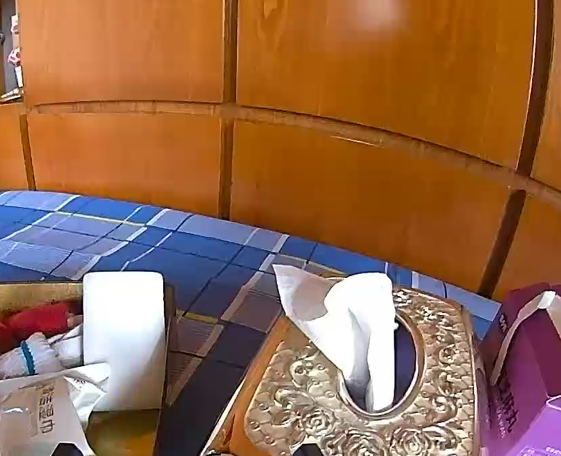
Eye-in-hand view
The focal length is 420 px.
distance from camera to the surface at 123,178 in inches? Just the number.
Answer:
24.5
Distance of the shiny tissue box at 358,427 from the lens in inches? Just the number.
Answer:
5.7
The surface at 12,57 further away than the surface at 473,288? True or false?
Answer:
true
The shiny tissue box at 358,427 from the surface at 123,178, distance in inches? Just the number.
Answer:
22.5
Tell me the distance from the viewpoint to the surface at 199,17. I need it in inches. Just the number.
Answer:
19.7
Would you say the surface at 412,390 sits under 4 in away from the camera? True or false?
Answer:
false
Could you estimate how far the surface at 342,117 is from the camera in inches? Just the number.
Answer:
19.8
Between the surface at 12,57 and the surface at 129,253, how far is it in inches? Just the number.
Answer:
25.0
